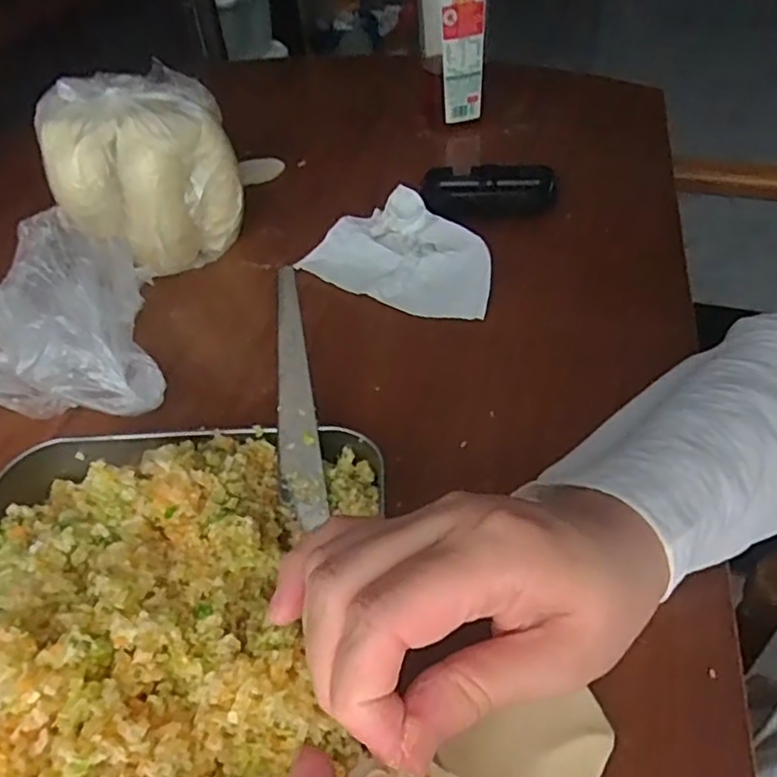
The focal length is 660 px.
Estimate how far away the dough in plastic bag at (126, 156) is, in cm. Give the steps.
Opposite edges: (153, 60), (151, 277)
Real size ≈ 17.4 cm
Size in the image = √((153 - 151)² + (277 - 60)²) = 217 px
Distance = focal length · real size / size in the image = 660 · 17.4 / 217 = 52.9 cm
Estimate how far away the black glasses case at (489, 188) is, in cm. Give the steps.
Opposite edges: (420, 195), (557, 188)
Real size ≈ 11.6 cm
Size in the image = √((557 - 420)² + (195 - 188)²) = 137 px
Distance = focal length · real size / size in the image = 660 · 11.6 / 137 = 55.9 cm
